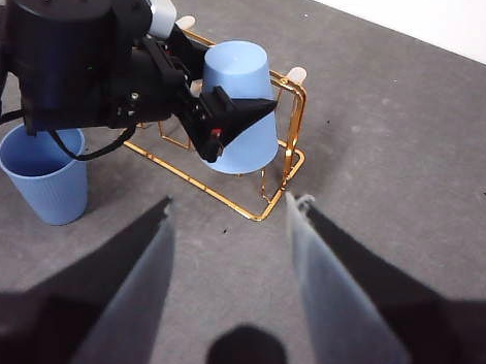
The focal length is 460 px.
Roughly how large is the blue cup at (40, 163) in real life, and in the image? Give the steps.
Physical size ≈ 12.0 cm
Edges: (14, 129), (80, 214)
Size in the image = √((80 - 14)² + (214 - 129)²) = 108 px
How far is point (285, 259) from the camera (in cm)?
52.5
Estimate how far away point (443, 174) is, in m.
0.625
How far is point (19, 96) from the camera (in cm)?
65.8
